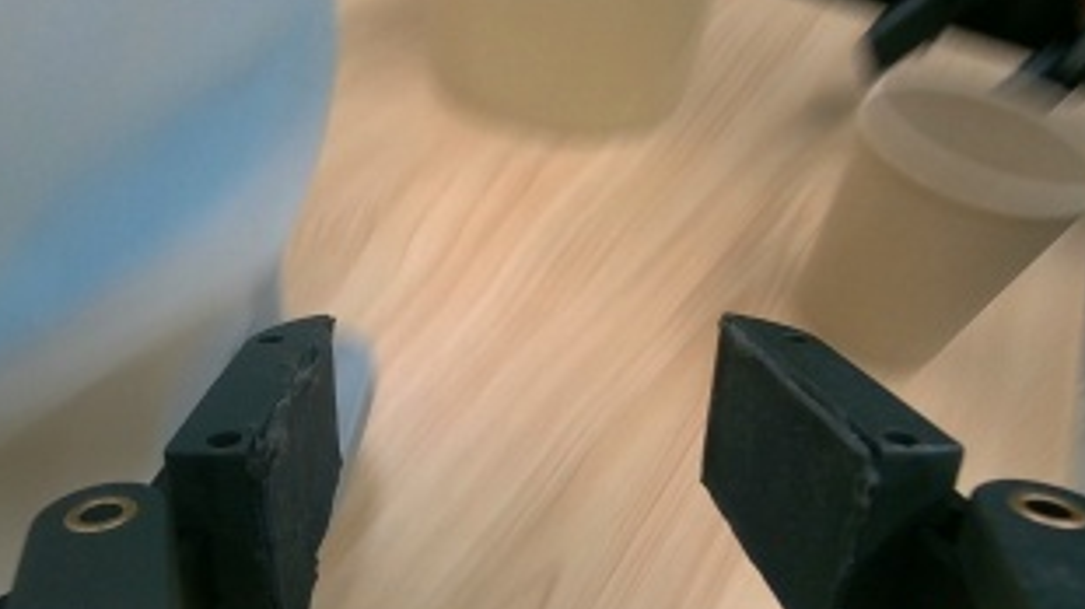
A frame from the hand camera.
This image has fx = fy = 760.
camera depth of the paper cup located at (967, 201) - 22 centimetres
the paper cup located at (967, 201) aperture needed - 7 centimetres
